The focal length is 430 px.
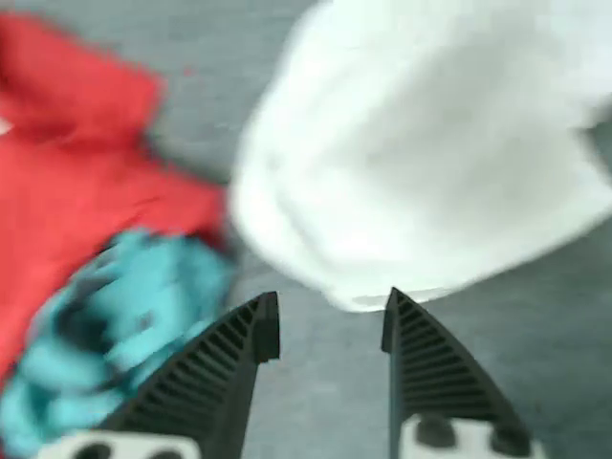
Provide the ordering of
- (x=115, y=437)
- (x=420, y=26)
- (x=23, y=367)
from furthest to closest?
1. (x=420, y=26)
2. (x=23, y=367)
3. (x=115, y=437)

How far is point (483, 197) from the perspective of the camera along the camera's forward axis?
21.9cm

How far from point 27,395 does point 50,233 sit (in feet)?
0.24

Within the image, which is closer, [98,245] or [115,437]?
[115,437]

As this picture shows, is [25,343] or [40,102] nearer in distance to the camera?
[25,343]

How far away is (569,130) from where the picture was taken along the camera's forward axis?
21.1cm

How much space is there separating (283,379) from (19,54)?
0.24 m

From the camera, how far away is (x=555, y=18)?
8.27 inches

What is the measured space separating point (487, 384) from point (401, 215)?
5.64 inches

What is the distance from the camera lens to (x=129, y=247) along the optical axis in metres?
0.21

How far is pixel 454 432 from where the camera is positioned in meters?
0.07

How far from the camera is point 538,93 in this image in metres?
0.21

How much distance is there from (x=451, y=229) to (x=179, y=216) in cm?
13.7

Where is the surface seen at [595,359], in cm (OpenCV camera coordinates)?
(14.4, 6.3, 21.3)

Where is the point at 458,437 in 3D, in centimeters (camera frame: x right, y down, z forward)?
(2.6, 3.5, 7.4)

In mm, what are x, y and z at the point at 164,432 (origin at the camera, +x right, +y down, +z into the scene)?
(-25, 37, 79)

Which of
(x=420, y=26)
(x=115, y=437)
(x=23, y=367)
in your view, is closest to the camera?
(x=115, y=437)

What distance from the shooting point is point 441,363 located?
0.318 ft

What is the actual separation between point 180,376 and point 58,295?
13.8 centimetres

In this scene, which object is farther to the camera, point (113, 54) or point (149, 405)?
point (113, 54)

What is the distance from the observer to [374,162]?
22.7cm

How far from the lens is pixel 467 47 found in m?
0.22

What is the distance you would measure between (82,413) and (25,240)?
0.09 meters
